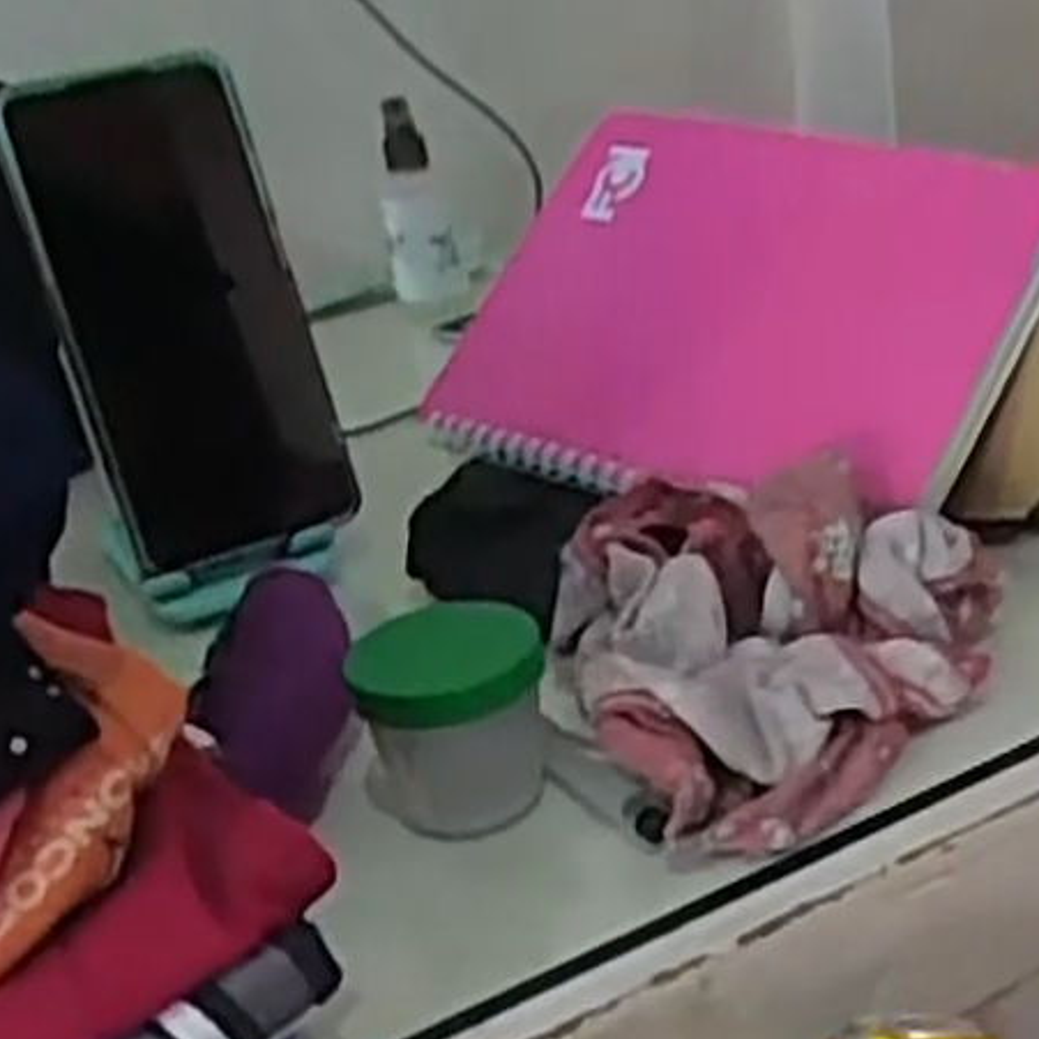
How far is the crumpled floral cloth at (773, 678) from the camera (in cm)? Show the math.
Opposite edges: (548, 641), (989, 641)
Real size ≈ 12.3 cm
Size in the image = 989 - 548 = 441 px
Focal length ≈ 1720 px
Depth = focal length · real size / size in the image = 1720 · 12.3 / 441 = 48.0 cm
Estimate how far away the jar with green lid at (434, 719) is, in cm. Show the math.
Opposite edges: (446, 601), (446, 839)
Real size ≈ 6.2 cm
Size in the image = 839 - 601 = 238 px
Depth = focal length · real size / size in the image = 1720 · 6.2 / 238 = 44.8 cm
